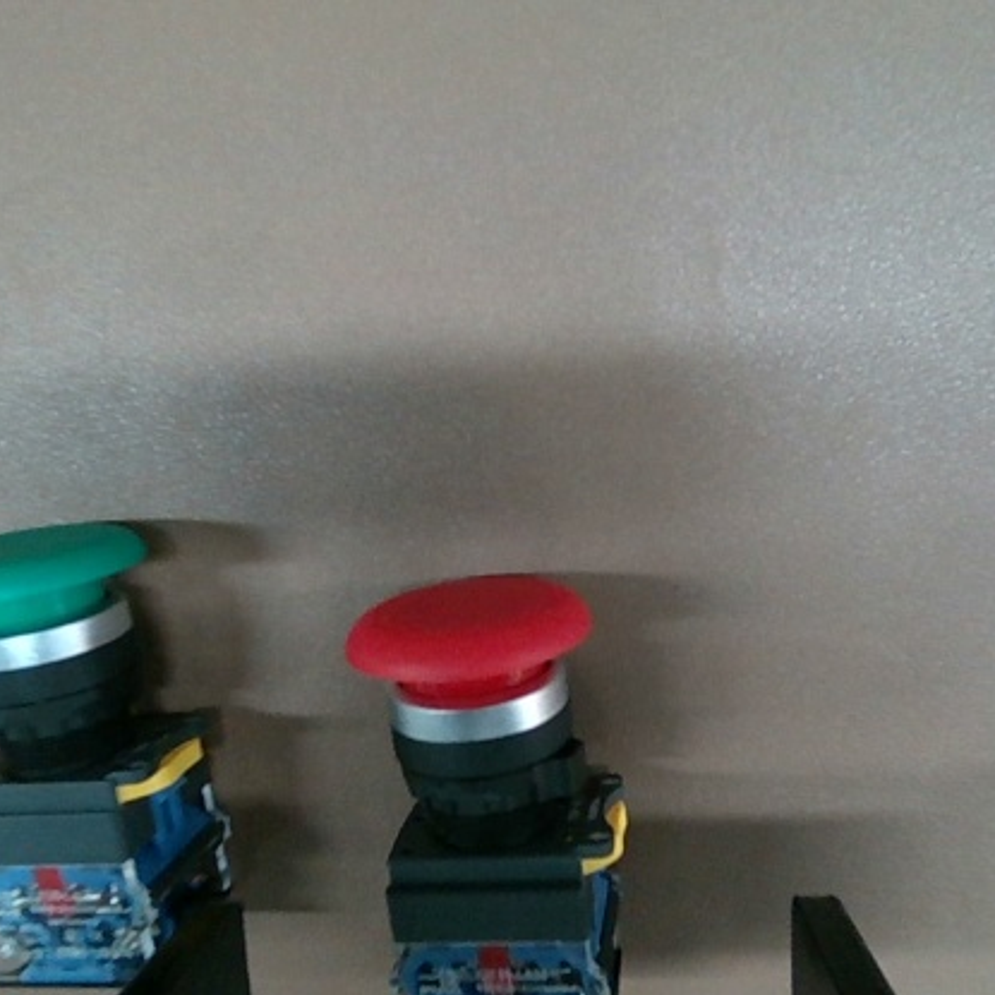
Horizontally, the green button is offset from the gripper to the left.
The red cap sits 55 millimeters from the gripper's fingertips.
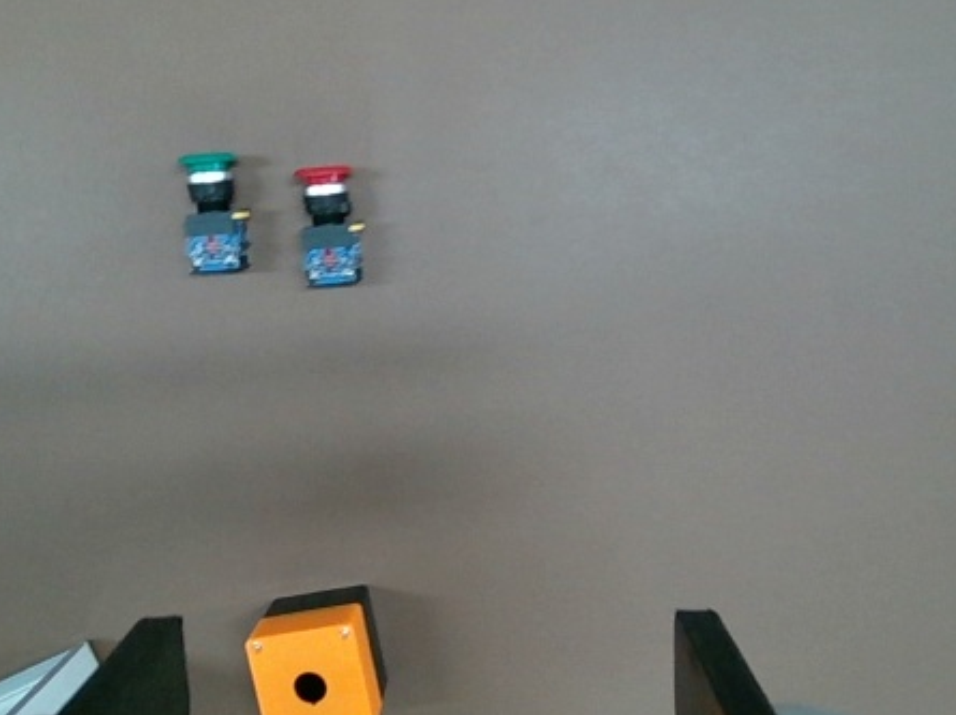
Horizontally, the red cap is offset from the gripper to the left.
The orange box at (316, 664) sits 422 millimeters from the gripper's fingertips.
